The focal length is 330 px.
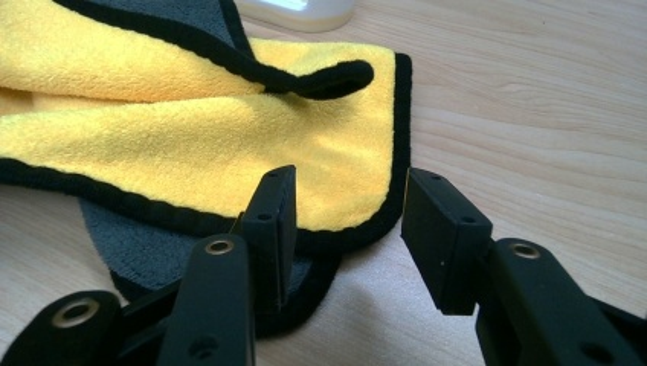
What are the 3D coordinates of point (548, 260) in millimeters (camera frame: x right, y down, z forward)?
(44, 15, 64)

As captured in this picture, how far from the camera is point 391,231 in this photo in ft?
0.47

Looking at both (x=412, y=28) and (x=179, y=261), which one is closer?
(x=179, y=261)

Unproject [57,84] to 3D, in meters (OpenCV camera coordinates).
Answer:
(-0.119, -0.044, 0.147)

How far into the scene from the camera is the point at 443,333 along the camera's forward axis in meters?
0.12

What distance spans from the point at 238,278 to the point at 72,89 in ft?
0.48

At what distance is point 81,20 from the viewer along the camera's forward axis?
0.16 m

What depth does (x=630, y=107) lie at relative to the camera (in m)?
0.20

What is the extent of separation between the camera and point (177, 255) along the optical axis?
0.11 meters

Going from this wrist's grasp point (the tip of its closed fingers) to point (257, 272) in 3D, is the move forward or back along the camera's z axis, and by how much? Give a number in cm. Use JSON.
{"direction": "back", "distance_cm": 4.0}

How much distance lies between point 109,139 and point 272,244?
8.5 cm

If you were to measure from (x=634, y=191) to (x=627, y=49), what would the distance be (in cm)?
14.4

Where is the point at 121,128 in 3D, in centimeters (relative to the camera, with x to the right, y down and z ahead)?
(-7.3, -2.0, 12.0)

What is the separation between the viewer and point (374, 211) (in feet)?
0.47

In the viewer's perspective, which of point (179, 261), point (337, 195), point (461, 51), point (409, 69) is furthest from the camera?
point (461, 51)

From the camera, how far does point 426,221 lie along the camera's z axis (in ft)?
0.28

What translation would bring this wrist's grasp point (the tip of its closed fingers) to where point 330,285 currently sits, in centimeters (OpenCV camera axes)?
(-0.6, 3.3, 1.6)

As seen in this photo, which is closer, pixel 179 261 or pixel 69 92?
pixel 179 261

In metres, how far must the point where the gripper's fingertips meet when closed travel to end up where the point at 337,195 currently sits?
0.03

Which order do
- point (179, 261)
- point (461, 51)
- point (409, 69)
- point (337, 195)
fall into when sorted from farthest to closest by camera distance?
point (461, 51) > point (409, 69) > point (337, 195) > point (179, 261)

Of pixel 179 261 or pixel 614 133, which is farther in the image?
pixel 614 133

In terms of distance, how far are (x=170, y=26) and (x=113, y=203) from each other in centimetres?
9.2

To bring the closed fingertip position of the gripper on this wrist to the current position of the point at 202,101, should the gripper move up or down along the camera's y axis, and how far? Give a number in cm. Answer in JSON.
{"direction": "up", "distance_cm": 4.2}

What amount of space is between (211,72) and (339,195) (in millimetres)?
82

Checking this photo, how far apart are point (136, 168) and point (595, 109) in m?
0.25

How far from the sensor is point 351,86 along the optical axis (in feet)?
0.48

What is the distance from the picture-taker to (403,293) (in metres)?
0.13
